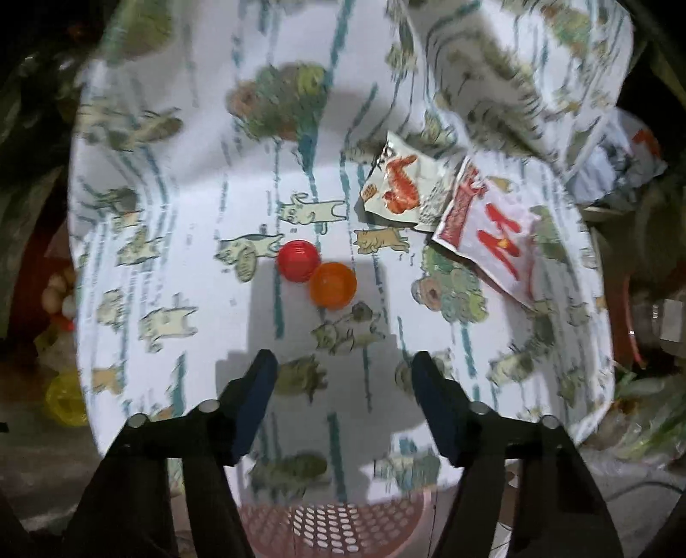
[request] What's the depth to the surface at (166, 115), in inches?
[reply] 4.8
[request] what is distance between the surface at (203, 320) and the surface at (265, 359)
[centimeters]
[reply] 8.7
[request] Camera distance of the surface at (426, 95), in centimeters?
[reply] 16.2
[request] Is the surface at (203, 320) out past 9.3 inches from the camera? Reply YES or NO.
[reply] NO
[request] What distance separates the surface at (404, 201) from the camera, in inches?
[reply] 7.4
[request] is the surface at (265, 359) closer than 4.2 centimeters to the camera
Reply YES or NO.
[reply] NO
